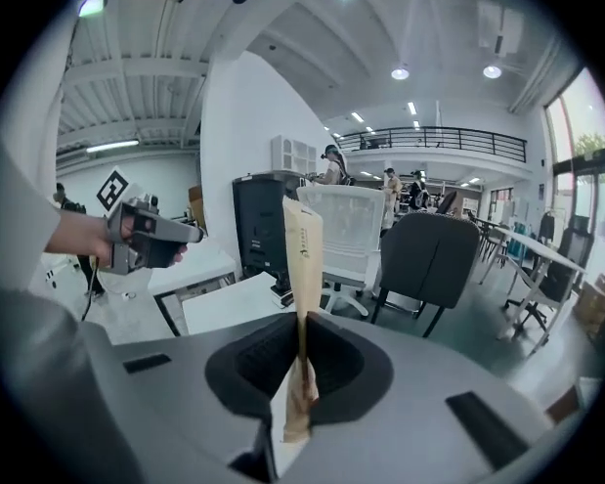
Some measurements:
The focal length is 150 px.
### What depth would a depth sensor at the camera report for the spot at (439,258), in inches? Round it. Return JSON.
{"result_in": 17}

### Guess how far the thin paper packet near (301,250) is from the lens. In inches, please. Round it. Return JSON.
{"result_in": 5}

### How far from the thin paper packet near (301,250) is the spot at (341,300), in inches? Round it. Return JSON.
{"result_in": 44}

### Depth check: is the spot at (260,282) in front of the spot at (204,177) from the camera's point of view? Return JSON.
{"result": true}

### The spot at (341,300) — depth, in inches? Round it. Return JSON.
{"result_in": 43}

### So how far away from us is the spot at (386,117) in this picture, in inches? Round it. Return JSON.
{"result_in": 147}

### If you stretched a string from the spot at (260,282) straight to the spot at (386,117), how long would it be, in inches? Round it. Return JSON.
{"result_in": 246}

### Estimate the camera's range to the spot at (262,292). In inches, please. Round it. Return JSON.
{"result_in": 23}

